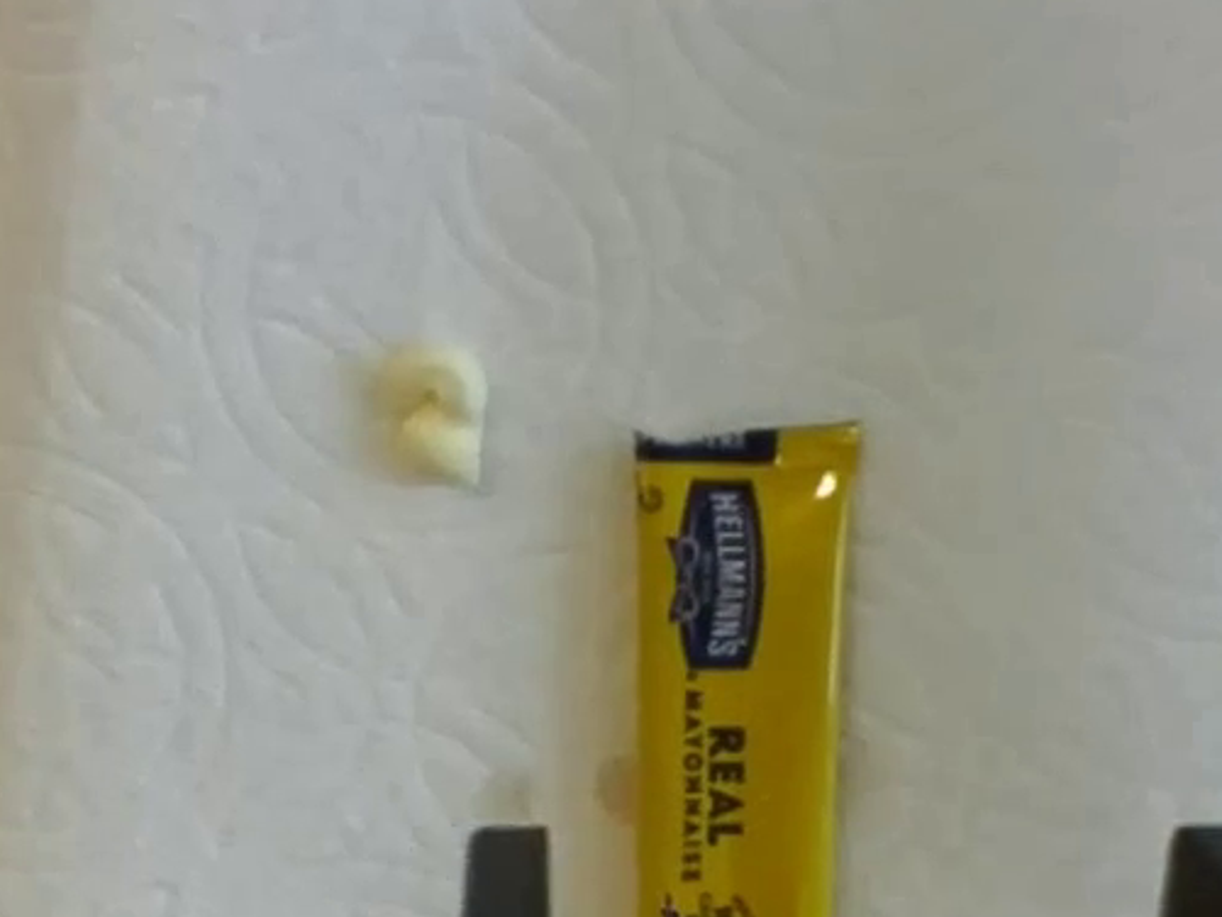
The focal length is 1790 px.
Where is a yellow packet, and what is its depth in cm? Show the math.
Position in the image: (740, 491)
Endpoints: (643, 774), (836, 778)
Apparent size = √((836 − 643)² + (778 − 774)²) = 193 px
Actual size ≈ 2.6 cm
Depth = focal length × actual size ÷ apparent size = 1790 × 2.6 ÷ 193 = 24.1 cm
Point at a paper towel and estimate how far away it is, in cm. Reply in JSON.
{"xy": [925, 125], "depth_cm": 21.9}
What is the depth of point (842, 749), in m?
0.24
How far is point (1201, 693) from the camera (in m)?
0.23
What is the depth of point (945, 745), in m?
0.24
